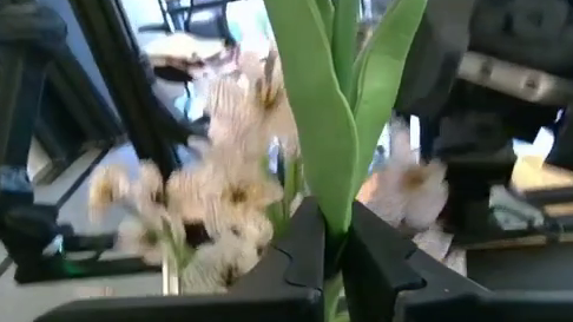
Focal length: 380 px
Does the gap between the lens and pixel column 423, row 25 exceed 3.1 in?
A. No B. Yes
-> B
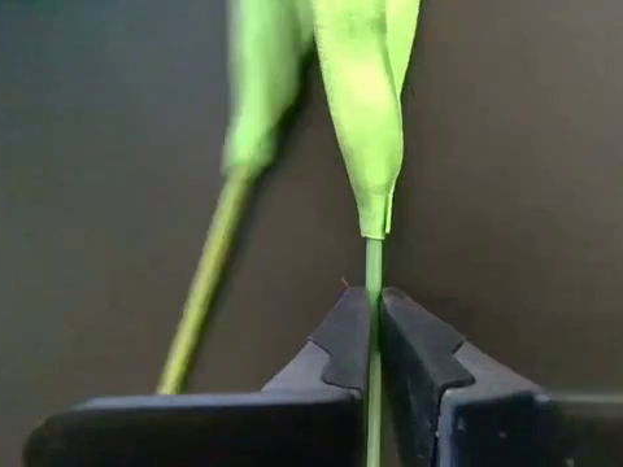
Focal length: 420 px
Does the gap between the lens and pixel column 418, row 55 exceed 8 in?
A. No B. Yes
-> A
